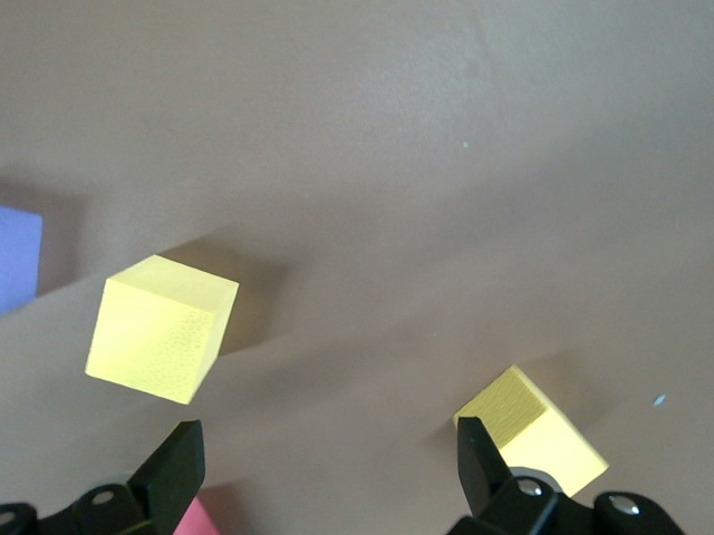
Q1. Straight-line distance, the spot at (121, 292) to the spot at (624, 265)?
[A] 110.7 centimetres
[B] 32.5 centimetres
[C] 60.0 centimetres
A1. [B] 32.5 centimetres

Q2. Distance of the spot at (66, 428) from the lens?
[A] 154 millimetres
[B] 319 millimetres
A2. [B] 319 millimetres

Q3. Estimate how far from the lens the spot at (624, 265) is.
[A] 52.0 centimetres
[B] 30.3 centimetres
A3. [B] 30.3 centimetres

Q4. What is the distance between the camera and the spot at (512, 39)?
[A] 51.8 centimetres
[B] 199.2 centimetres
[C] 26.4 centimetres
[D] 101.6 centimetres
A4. [C] 26.4 centimetres

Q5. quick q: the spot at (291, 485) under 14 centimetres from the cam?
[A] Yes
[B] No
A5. [B] No

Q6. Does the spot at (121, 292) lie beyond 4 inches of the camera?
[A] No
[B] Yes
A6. [B] Yes

